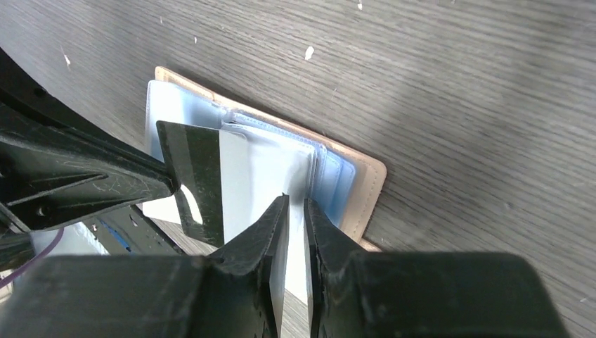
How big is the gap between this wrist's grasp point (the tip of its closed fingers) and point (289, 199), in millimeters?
7

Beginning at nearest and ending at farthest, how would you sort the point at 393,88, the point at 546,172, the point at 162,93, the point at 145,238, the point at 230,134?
1. the point at 546,172
2. the point at 393,88
3. the point at 230,134
4. the point at 162,93
5. the point at 145,238

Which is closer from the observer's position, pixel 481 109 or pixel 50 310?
pixel 50 310

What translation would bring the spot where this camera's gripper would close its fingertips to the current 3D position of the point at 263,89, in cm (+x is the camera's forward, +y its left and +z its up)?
(0.9, 1.6, 5.9)

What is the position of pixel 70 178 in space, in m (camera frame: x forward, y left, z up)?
(0.164, 0.125, -0.005)

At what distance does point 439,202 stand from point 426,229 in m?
0.01

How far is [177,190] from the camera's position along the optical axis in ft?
0.59

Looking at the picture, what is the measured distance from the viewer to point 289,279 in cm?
18.5

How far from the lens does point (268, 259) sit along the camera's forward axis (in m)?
0.08

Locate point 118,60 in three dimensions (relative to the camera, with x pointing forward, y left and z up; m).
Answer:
(0.234, 0.141, 0.085)

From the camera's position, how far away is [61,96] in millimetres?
321

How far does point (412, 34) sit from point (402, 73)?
0.01m

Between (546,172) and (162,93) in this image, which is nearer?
(546,172)

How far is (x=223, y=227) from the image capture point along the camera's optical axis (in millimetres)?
185

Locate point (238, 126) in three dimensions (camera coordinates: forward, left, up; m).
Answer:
(0.161, 0.032, 0.023)

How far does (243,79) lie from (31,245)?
28.65 inches

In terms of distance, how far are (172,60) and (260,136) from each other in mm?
93

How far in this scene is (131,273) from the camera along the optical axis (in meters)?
0.03

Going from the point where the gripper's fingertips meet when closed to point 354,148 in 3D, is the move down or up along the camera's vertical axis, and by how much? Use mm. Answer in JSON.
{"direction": "up", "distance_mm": 26}

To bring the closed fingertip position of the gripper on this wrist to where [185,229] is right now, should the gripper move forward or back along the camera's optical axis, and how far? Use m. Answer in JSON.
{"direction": "forward", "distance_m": 0.047}

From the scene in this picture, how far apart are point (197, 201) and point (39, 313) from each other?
154 millimetres

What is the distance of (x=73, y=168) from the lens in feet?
0.53

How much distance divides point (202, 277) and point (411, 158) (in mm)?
106

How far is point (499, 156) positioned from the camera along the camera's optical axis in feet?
0.35

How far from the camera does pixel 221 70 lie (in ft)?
0.56

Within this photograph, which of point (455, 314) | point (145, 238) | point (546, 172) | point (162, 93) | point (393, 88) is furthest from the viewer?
point (145, 238)

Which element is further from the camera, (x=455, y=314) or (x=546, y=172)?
(x=546, y=172)
